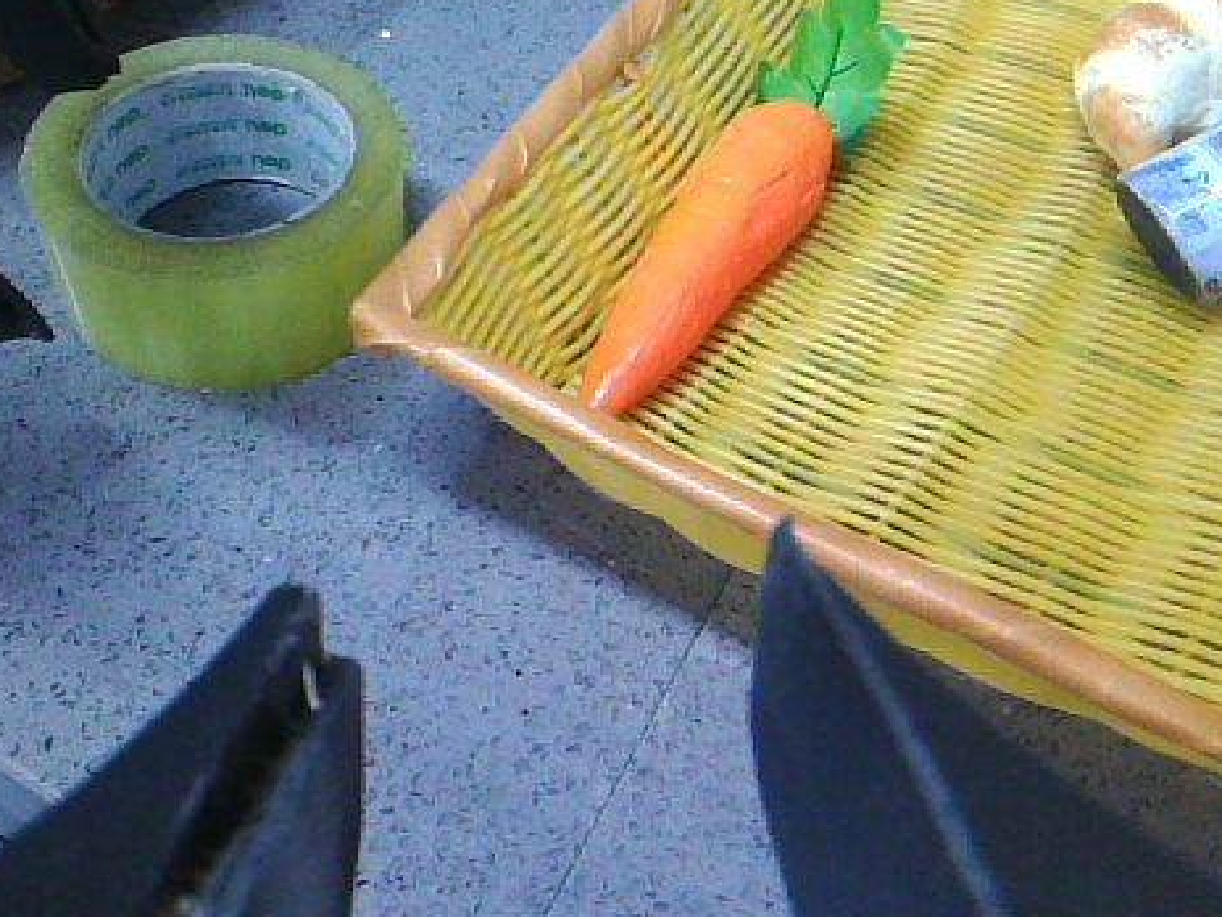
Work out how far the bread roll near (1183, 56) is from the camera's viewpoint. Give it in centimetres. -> 43.1 cm.
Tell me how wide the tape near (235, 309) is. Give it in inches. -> 4.0 in.
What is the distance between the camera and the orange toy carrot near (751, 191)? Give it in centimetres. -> 38.9 cm.
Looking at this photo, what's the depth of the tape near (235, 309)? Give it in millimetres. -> 362 mm.
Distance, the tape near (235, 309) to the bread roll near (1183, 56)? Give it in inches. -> 12.5 in.
